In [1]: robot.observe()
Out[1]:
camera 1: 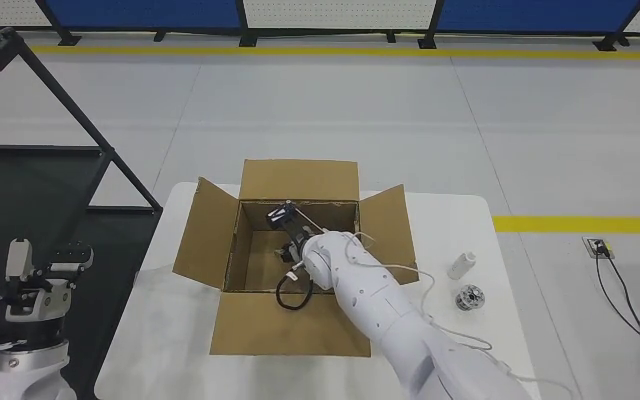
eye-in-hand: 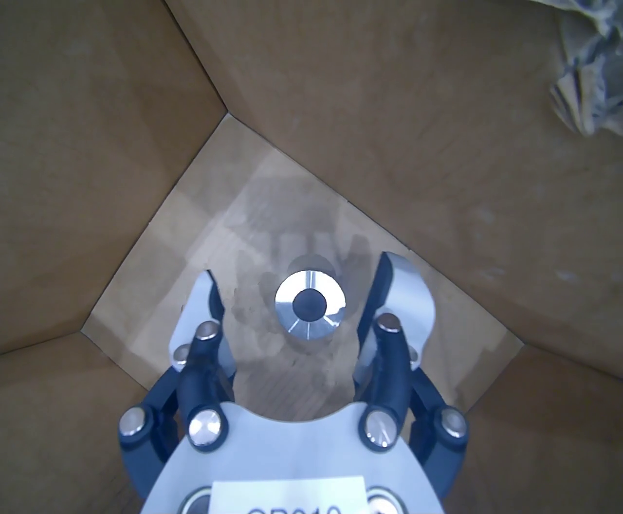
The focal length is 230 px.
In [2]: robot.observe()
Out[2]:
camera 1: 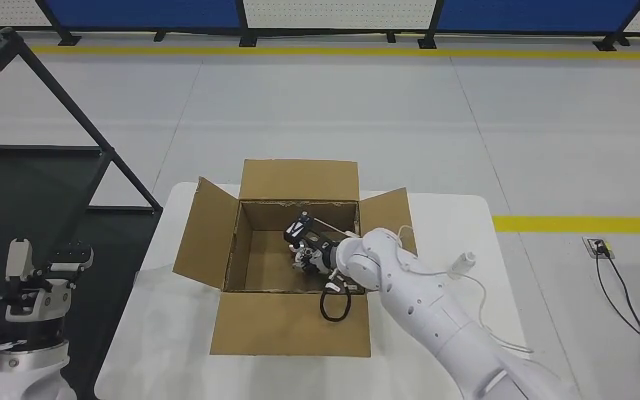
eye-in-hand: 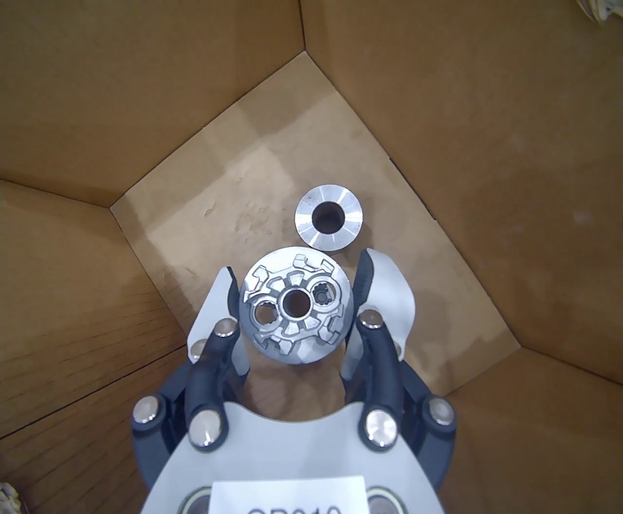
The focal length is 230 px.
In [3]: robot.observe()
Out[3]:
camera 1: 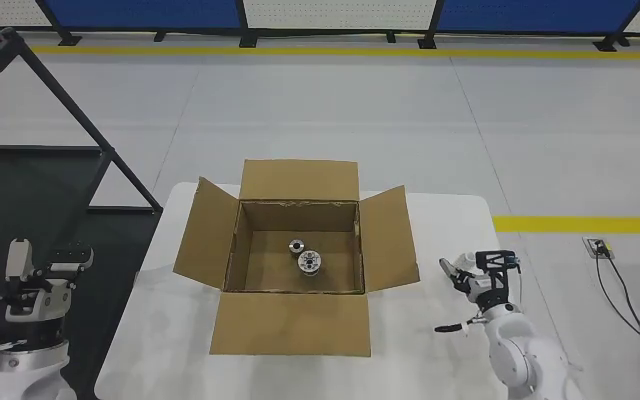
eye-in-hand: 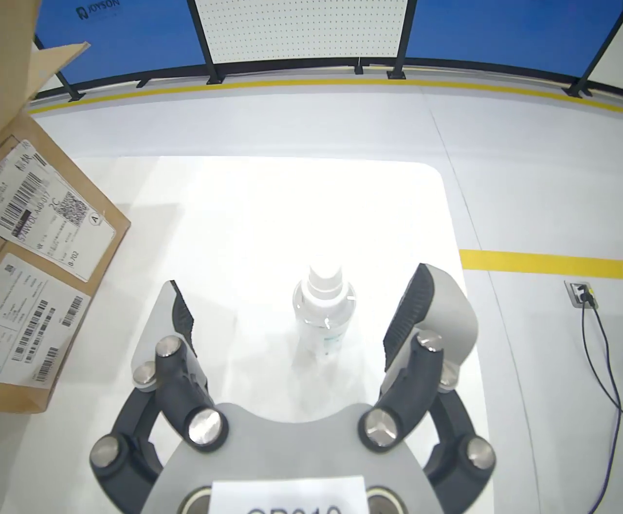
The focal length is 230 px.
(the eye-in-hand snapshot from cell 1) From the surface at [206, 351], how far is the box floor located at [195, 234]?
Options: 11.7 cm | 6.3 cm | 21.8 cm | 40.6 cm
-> 11.7 cm
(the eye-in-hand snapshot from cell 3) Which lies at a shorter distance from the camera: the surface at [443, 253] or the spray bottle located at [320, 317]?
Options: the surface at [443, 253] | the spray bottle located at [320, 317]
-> the spray bottle located at [320, 317]
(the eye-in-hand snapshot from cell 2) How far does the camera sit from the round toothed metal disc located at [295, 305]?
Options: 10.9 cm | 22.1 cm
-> 10.9 cm
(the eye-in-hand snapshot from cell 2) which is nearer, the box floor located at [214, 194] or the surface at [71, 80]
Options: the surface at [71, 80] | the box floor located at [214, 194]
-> the surface at [71, 80]
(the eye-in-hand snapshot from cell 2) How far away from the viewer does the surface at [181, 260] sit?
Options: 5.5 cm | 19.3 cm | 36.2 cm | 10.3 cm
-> 19.3 cm
